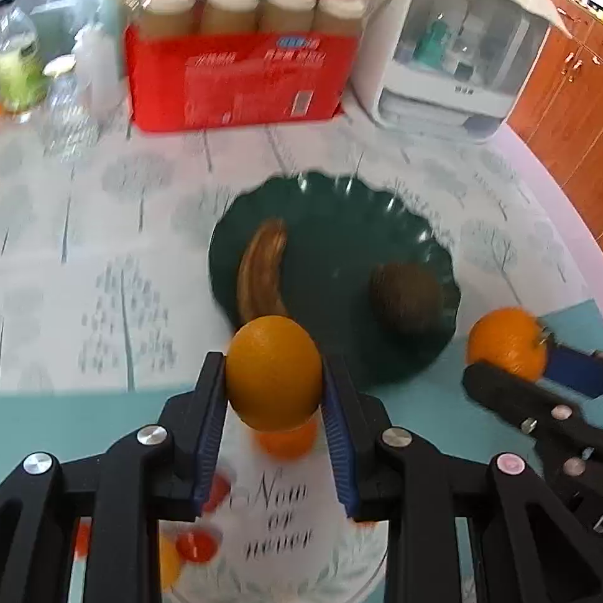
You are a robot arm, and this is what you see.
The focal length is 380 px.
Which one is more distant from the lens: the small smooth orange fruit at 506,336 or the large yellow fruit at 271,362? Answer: The small smooth orange fruit lies farther out.
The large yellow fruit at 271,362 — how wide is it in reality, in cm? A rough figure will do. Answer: I'd put it at 3 centimeters.
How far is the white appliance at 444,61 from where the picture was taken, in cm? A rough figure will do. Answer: The depth is 43 centimeters.
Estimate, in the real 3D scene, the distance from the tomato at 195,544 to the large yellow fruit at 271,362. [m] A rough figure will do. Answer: roughly 0.19 meters
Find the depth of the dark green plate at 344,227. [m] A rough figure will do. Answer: Around 0.39 meters.
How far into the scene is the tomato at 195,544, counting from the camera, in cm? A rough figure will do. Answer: Maybe 20 centimeters.
